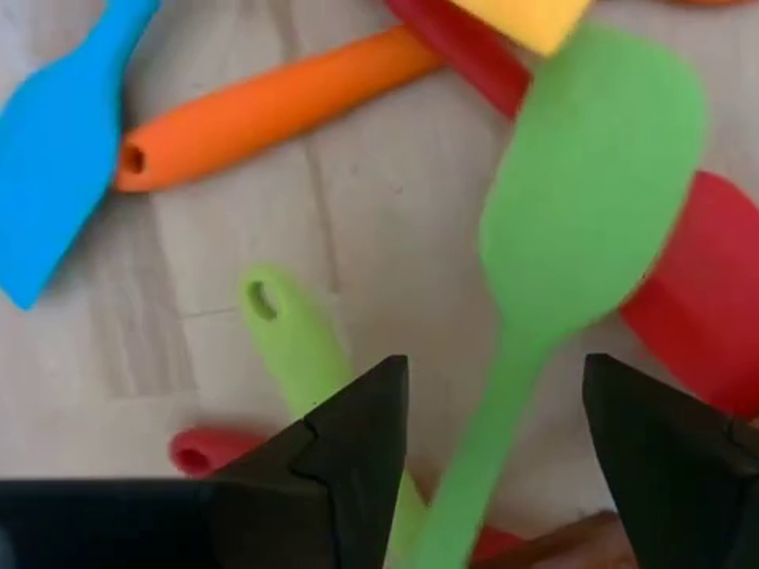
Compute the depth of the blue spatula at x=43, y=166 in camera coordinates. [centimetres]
13.9 cm

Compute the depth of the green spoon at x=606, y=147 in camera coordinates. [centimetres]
11.3 cm

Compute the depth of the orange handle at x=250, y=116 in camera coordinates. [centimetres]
13.3 cm

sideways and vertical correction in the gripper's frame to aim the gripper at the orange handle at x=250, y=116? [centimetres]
Left 6.2 cm and up 5.2 cm

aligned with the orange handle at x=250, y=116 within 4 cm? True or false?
False

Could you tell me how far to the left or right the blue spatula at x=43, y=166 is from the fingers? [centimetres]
Left 12.2 cm

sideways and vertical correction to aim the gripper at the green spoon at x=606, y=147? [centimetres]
Right 2.5 cm and up 4.6 cm

